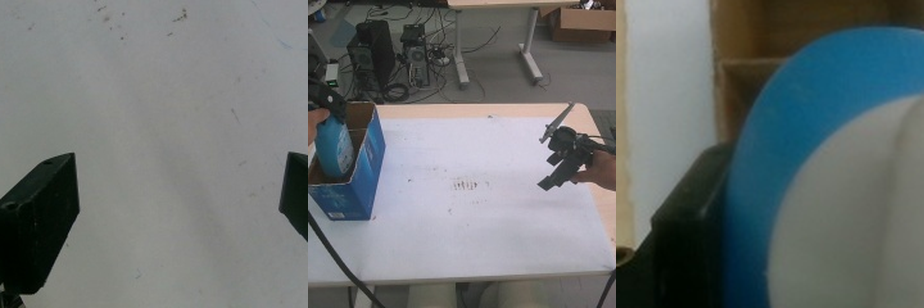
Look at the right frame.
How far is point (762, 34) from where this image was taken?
33.4cm

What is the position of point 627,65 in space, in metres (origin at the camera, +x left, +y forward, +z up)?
(0.119, 0.402, 0.075)

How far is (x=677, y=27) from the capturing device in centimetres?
39.4

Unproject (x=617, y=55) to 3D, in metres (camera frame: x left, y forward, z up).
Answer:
(0.131, 0.413, 0.086)

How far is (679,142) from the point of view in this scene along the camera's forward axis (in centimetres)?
38.6

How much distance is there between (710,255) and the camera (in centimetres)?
8.1

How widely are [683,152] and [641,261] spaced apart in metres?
0.31

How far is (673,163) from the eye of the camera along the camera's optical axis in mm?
386

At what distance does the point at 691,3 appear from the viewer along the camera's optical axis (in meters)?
0.39

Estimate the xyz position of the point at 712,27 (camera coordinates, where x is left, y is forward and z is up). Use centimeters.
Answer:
(2.4, 20.3, 5.5)

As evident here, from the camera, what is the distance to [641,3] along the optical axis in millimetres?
403

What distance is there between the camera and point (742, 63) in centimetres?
19.8

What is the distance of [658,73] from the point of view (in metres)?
0.40
